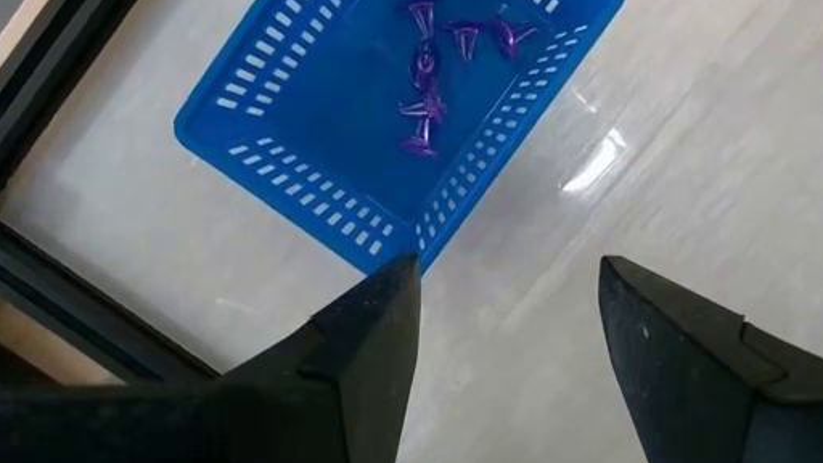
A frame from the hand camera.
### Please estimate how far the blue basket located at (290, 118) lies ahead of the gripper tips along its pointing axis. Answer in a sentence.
Along where the gripper points, the separation between its tips and the blue basket located at (290, 118) is 5.8 inches.

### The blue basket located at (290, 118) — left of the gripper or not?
yes

